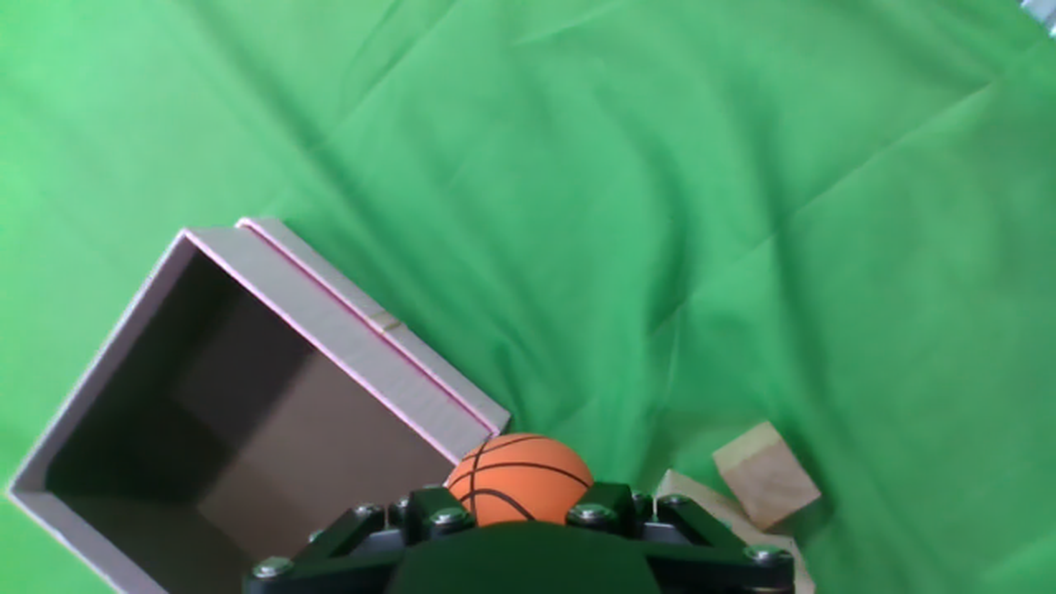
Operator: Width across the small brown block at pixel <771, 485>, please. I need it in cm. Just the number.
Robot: 3.0
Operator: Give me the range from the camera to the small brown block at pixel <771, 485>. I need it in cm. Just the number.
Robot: 32.2
